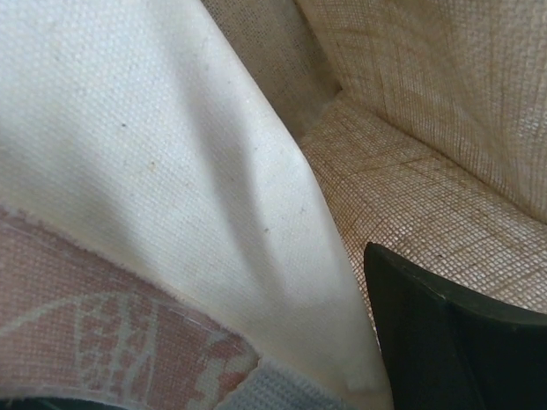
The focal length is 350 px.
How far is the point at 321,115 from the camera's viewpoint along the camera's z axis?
25.5cm

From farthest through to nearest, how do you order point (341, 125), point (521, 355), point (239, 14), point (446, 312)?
point (341, 125), point (239, 14), point (446, 312), point (521, 355)

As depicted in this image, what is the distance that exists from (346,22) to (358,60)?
0.024m

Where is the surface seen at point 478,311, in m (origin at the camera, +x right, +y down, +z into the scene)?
(0.044, 0.023, 0.073)

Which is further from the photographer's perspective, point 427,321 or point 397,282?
point 397,282

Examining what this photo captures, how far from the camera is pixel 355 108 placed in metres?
0.244

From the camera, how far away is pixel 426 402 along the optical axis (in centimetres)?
9.0

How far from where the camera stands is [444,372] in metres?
0.082

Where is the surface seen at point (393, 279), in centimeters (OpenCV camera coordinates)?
(3.9, 2.5, 11.4)

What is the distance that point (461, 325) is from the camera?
0.244ft

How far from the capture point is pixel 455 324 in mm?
77

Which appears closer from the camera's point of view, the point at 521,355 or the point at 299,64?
the point at 521,355

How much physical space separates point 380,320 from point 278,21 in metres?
0.198

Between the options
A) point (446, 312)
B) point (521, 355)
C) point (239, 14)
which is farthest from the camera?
point (239, 14)

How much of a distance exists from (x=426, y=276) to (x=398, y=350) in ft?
0.090

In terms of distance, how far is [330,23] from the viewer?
0.211 metres

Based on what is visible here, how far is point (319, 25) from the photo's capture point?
0.224 metres

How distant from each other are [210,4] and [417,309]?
0.659 ft

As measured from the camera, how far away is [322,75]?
0.258 m

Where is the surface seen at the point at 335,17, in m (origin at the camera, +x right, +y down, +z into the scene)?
(0.036, -0.111, 0.202)

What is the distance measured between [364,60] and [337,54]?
0.030 m

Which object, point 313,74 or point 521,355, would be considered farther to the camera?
point 313,74
